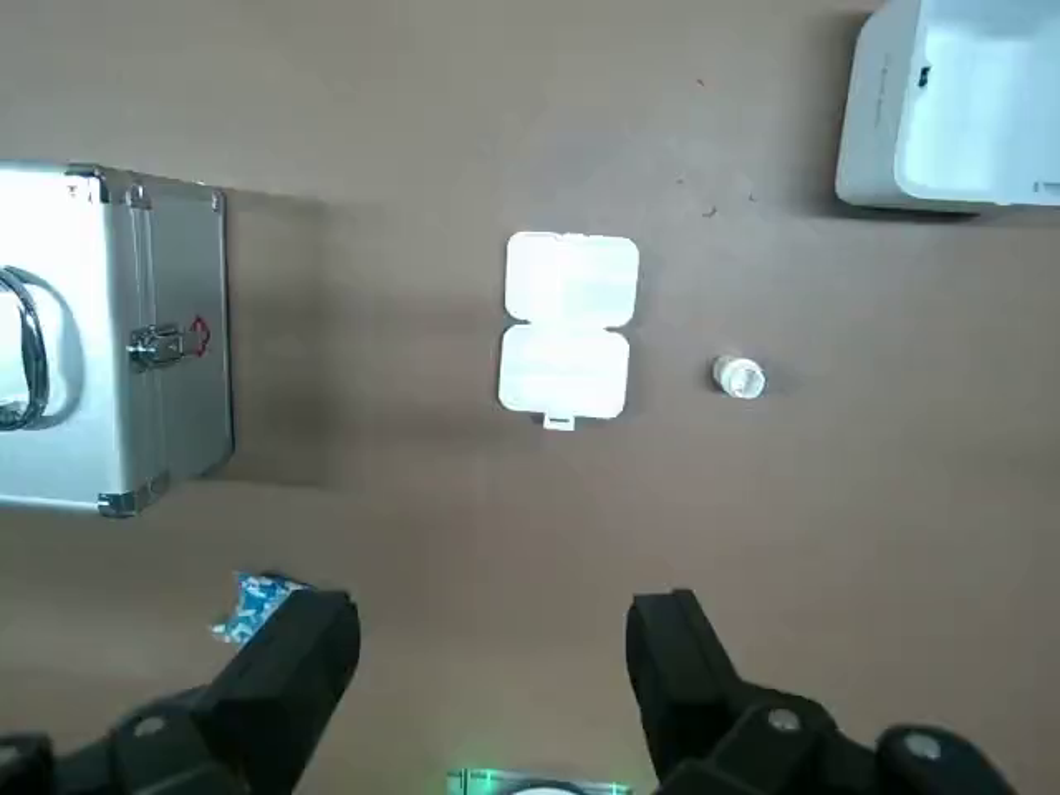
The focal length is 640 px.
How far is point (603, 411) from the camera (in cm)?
56.1
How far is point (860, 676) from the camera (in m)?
0.629
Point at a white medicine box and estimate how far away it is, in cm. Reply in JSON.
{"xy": [568, 282], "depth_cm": 54.3}
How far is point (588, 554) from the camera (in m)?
0.617
